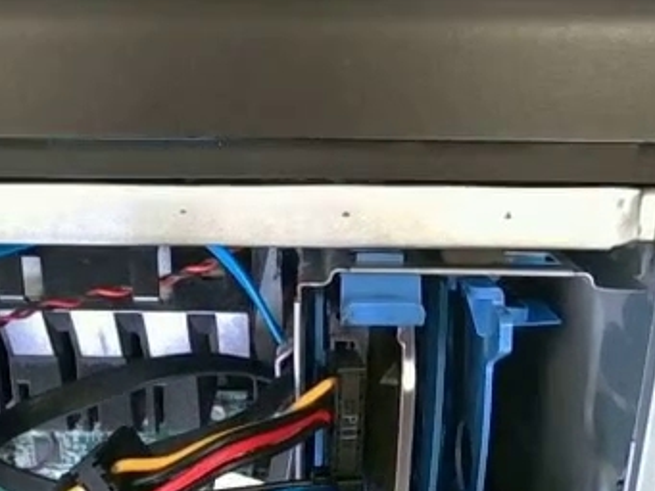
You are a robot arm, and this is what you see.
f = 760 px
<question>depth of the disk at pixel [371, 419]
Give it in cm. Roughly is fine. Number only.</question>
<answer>16</answer>
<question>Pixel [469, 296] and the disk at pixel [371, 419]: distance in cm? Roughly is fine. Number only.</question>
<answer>4</answer>
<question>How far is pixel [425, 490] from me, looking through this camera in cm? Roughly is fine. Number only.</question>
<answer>20</answer>
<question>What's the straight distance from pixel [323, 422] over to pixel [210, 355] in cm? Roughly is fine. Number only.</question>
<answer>7</answer>
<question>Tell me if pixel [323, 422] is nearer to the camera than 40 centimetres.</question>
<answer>Yes</answer>
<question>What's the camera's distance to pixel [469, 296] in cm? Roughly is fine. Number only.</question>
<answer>17</answer>
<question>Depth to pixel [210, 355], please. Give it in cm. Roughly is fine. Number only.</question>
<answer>22</answer>
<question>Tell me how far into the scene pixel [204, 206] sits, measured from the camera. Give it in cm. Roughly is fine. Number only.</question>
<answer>13</answer>
